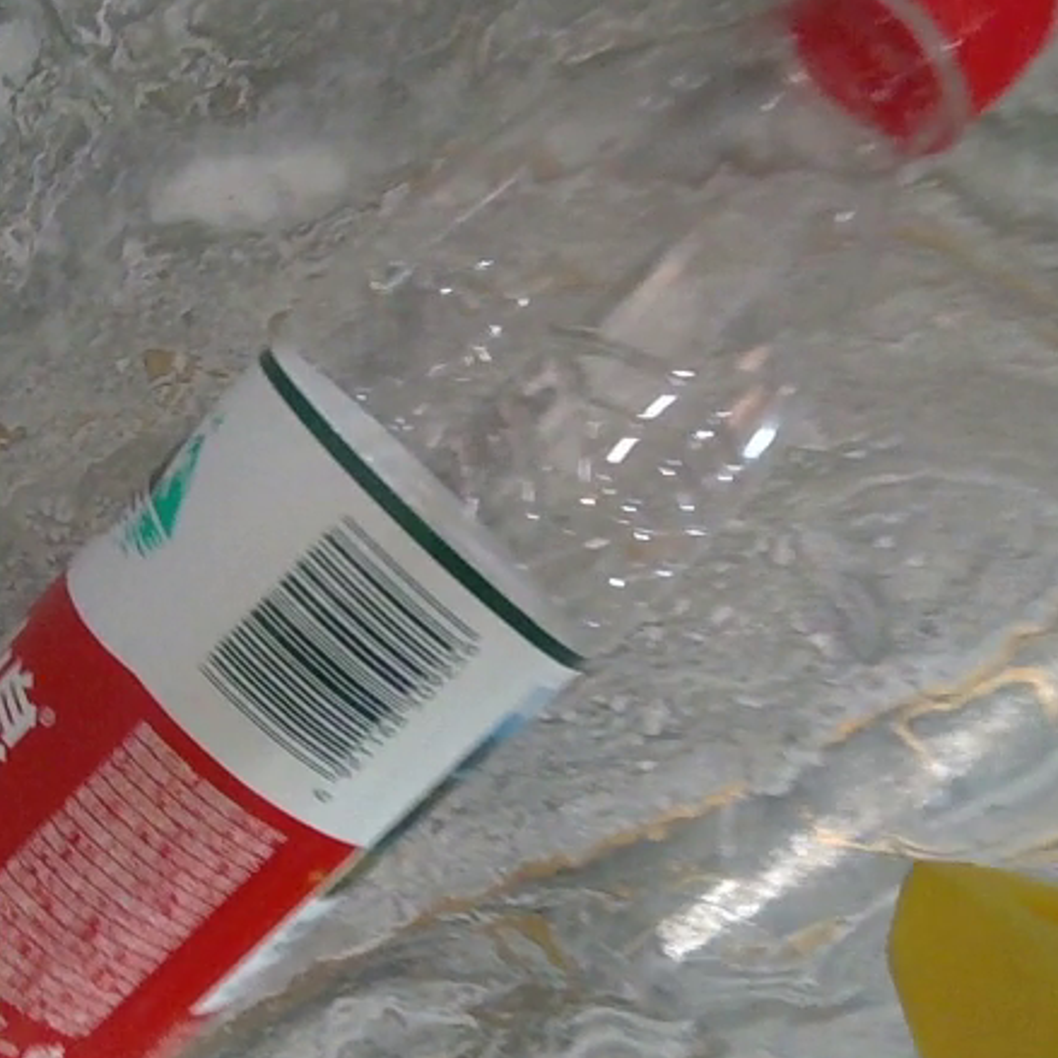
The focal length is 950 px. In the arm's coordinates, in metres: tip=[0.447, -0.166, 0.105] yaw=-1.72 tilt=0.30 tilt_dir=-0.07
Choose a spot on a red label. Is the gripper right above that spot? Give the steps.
Red label: pixel (136, 871)
Spot straight below the gripper: (442, 806)
Offset right in the picture ≈ -0.037 m
Offset up in the picture ≈ -0.005 m
Picture right, in the arm's axes = (cos(yaw), sin(yaw)) = (cos(-1.72), sin(-1.72)) = (-0.149, -0.989)
Picture up, in the arm's axes = (-sin(yaw), cos(yaw)) = (0.989, -0.149)
Move = offset right × picture right + offset up × picture up = -0.037 × (-0.149, -0.989) + (-0.005) × (0.989, -0.149) = (0.001, 0.037) m
Goal = tip + move = (0.447, -0.166) + (0.001, 0.037) = (0.448, -0.129) m
Length of the move = √(0.001² + 0.037²) = 0.037 m
Lined up (within 0.02 m)? 0.037 ≥ 0.02, so no
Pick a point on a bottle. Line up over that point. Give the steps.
Bottle: pixel (430, 509)
Spot straight below the gripper: (442, 806)
Offset right in the picture ≈ -0.002 m
Offset up in the picture ≈ 0.038 m
Picture right, in the arm's axes = (cos(yaw), sin(yaw)) = (cos(-1.72), sin(-1.72)) = (-0.149, -0.989)
Picture up, in the arm's axes = (-sin(yaw), cos(yaw)) = (0.989, -0.149)
Move = offset right × picture right + offset up × picture up = -0.002 × (-0.149, -0.989) + 0.038 × (0.989, -0.149) = (0.038, -0.004) m
Goal = tip + move = (0.447, -0.166) + (0.038, -0.004) = (0.485, -0.170) m
Length of the move = √(0.038² + (-0.004)²) = 0.038 m
Lined up before the move (within 0.02 m)? 0.038 ≥ 0.02, so no
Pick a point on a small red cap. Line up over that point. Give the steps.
Small red cap: pixel (912, 54)
Spot straight below the gripper: (442, 806)
Offset right in the picture ≈ 0.057 m
Offset up in the picture ≈ 0.091 m
Picture right, in the arm's axes = (cos(yaw), sin(yaw)) = (cos(-1.72), sin(-1.72)) = (-0.149, -0.989)
Picture up, in the arm's axes = (-sin(yaw), cos(yaw)) = (0.989, -0.149)
Move = offset right × picture right + offset up × picture up = 0.057 × (-0.149, -0.989) + 0.091 × (0.989, -0.149) = (0.082, -0.070) m
Goal = tip + move = (0.447, -0.166) + (0.082, -0.070) = (0.529, -0.236) m
Length of the move = √(0.082² + (-0.070)²) = 0.108 m
Lined up before the move (within 0.02 m)? 0.108 ≥ 0.02, so no
